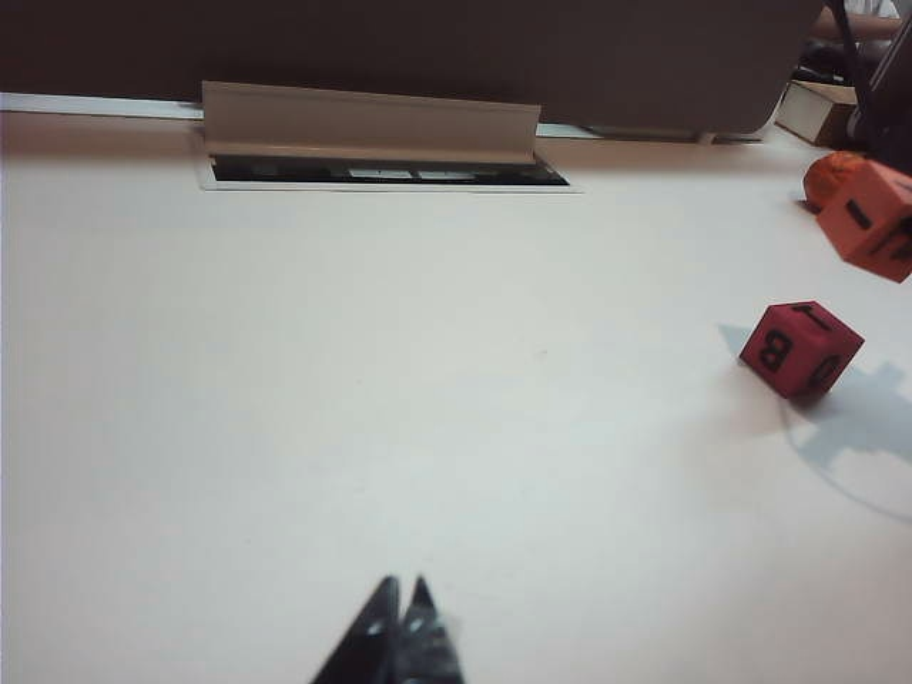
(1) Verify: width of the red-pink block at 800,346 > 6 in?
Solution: no
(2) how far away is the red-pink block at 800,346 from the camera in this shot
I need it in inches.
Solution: It's 18 in away.
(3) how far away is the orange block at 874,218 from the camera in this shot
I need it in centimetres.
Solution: 41 cm.
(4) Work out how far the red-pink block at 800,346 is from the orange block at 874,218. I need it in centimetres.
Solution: My estimate is 10 cm.
